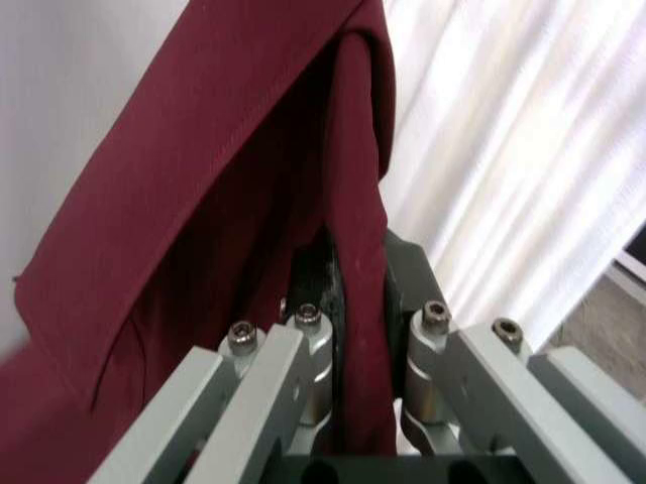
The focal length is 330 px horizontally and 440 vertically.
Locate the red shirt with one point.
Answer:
[203, 203]

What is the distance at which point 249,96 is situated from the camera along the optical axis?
0.360 ft
